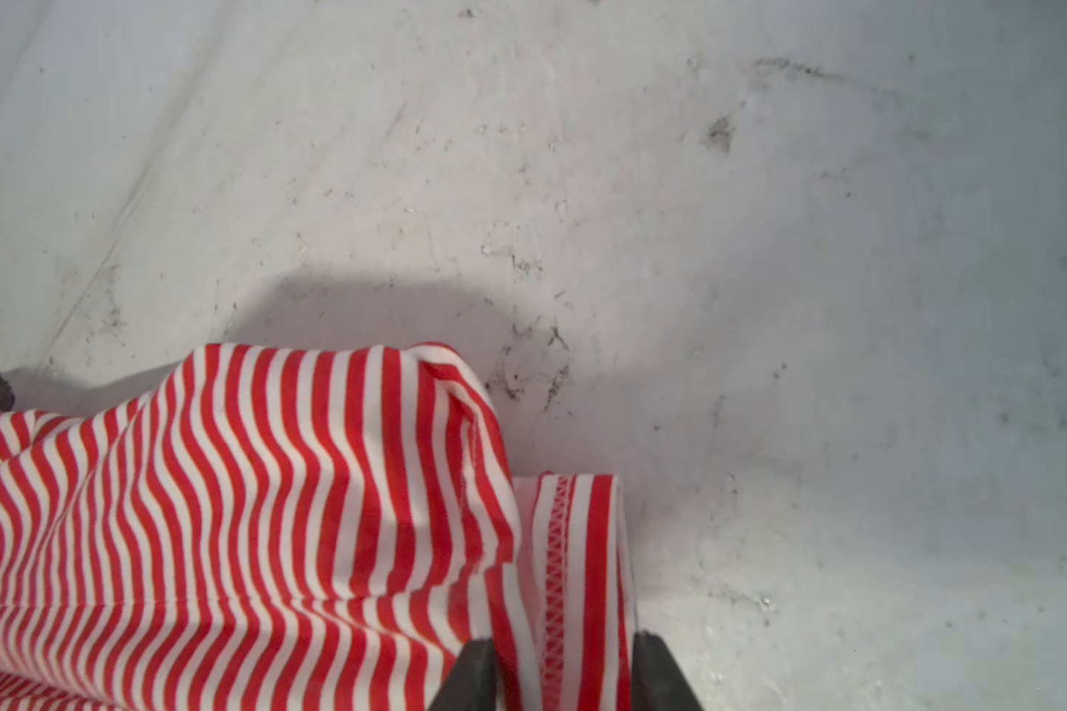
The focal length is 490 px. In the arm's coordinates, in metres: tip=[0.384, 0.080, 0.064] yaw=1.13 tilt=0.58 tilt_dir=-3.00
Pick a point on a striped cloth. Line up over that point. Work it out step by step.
Striped cloth: pixel (182, 591)
Where the gripper would land: (552, 662)
Offset right in the picture ≈ -0.133 m
Offset up in the picture ≈ -0.011 m, ignoring height (the point only appears above the landing spot because of the viewpoint)
Picture right, in the arm's axes = (cos(yaw), sin(yaw)) = (cos(1.13), sin(1.13)) = (0.427, 0.904)
Picture up, in the arm's axes = (-sin(yaw), cos(yaw)) = (-0.904, 0.427)
Move = offset right × picture right + offset up × picture up = -0.133 × (0.427, 0.904) + (-0.011) × (-0.904, 0.427) = (-0.047, -0.125) m
Goal = tip + move = (0.384, 0.080) + (-0.047, -0.125) = (0.337, -0.045) m
Length of the move = √((-0.047)² + (-0.125)²) = 0.134 m
Lined up before moving (within 0.02 m)? 0.134 ≥ 0.02, so no
